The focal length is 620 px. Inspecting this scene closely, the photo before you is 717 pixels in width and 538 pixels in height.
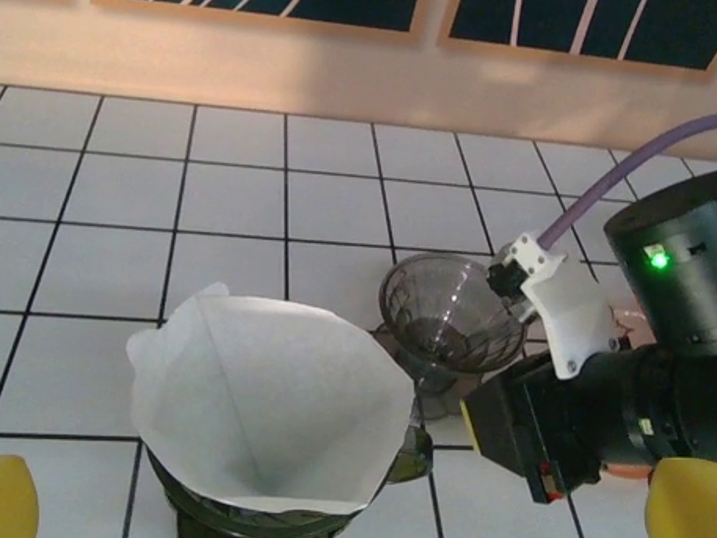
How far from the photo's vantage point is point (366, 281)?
548 millimetres

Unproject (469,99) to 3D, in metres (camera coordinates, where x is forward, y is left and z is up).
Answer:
(0.711, -0.126, 0.193)

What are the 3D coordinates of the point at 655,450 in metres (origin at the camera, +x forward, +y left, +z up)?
(0.286, -0.134, -0.083)

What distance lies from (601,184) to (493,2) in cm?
40.8

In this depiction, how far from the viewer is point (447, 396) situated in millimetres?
479

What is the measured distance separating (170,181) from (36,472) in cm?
29.6

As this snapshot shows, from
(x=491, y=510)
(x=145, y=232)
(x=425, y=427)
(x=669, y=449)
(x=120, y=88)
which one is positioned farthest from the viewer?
(x=120, y=88)

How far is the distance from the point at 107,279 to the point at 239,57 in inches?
11.29

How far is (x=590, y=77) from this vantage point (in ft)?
2.312

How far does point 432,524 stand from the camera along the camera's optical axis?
413mm

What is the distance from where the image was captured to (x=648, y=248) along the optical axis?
0.249 meters

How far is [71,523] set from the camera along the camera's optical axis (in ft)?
1.207

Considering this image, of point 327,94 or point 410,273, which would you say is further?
point 327,94

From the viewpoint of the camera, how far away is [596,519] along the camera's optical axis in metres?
0.439

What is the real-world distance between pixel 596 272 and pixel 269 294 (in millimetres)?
323

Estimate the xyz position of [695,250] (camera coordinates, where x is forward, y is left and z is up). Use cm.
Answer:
(23.9, -12.7, 0.7)

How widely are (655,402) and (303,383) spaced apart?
15.8cm

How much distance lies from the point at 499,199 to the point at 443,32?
185mm

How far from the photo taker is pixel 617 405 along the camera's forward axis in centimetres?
29.6

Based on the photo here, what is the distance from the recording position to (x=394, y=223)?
60.7cm

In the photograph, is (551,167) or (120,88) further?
(551,167)

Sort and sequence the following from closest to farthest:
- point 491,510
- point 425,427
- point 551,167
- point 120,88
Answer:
point 491,510
point 425,427
point 120,88
point 551,167

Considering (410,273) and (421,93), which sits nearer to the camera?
(410,273)
